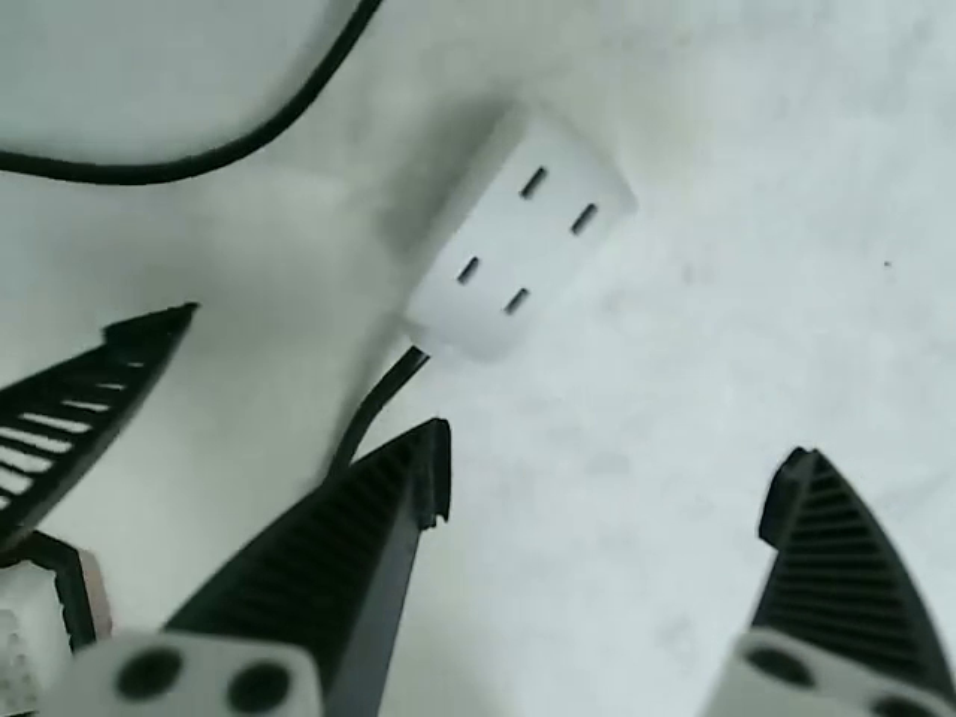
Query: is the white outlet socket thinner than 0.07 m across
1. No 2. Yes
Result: 2
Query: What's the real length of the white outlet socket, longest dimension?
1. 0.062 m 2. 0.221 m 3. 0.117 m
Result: 1
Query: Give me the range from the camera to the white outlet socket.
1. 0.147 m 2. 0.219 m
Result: 1
